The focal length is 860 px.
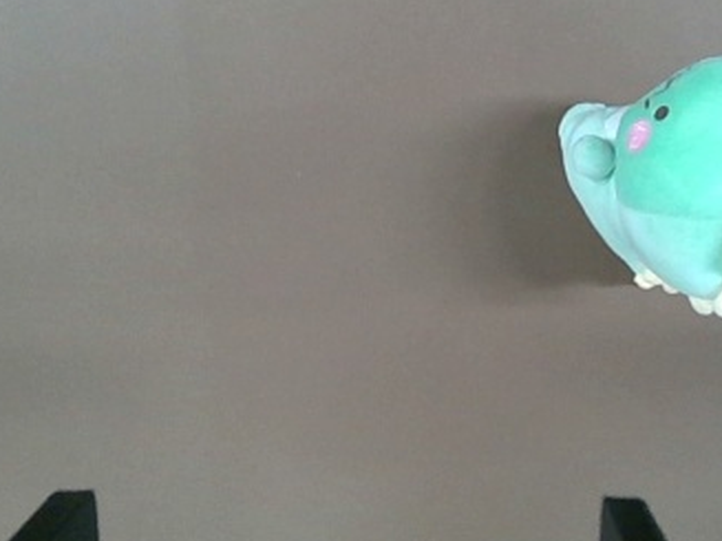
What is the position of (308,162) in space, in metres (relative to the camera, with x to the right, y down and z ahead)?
(-0.036, -0.075, 0.589)

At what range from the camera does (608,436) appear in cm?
63.0

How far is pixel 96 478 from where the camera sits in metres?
0.663

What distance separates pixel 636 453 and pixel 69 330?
0.424 meters

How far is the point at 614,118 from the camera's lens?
18.85 inches

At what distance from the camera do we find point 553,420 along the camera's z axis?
2.066 ft

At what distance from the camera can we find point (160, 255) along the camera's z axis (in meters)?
0.613

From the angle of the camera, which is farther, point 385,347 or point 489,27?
point 385,347

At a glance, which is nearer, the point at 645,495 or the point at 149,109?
the point at 149,109

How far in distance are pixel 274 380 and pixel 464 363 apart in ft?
0.454

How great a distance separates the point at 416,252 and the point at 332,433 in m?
0.151

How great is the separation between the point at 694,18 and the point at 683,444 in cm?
30.8

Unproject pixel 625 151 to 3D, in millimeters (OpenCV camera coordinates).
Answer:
(142, -64, 445)

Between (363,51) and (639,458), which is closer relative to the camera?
(363,51)

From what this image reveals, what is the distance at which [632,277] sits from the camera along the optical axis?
23.49 inches

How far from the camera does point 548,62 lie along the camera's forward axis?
0.561 meters

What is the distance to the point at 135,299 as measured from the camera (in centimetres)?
62.3

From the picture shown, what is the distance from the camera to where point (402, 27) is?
1.840ft

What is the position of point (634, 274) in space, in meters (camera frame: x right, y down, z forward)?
(0.194, 0.003, 0.594)

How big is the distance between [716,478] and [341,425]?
0.928ft

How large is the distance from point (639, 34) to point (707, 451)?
310mm
